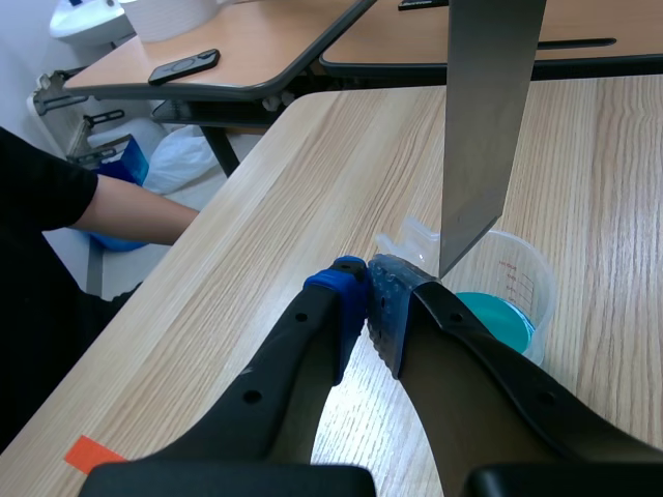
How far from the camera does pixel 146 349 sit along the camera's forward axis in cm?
36.8

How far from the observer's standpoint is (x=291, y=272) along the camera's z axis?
1.261ft

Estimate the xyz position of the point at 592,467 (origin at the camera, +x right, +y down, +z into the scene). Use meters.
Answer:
(0.027, 0.022, 0.042)

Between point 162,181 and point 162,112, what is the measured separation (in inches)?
37.97

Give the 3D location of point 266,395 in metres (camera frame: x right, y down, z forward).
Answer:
(-0.010, 0.021, 0.061)

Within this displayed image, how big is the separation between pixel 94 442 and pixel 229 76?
0.693m

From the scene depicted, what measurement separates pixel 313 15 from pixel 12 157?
2.218 ft

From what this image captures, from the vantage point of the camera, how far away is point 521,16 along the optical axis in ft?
0.470

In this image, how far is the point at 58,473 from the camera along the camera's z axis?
307mm

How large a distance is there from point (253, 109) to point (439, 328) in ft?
3.378

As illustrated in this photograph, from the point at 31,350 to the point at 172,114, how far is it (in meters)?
0.862

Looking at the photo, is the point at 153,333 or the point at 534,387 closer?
the point at 534,387

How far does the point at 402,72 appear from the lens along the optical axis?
2.062ft

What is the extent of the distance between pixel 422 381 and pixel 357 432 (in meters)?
0.205

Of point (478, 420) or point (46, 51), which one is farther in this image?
point (46, 51)

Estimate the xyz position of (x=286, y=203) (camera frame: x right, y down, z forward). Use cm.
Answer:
(-5.4, -6.0, 45.7)

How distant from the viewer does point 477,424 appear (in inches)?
2.68

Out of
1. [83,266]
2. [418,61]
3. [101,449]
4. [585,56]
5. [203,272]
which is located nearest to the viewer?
[101,449]

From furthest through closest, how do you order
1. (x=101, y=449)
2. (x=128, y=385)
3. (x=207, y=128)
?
(x=207, y=128), (x=128, y=385), (x=101, y=449)

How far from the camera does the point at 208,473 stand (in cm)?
4.1

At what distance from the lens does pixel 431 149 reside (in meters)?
0.455

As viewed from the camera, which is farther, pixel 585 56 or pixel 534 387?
pixel 585 56

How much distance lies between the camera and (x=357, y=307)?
0.329ft
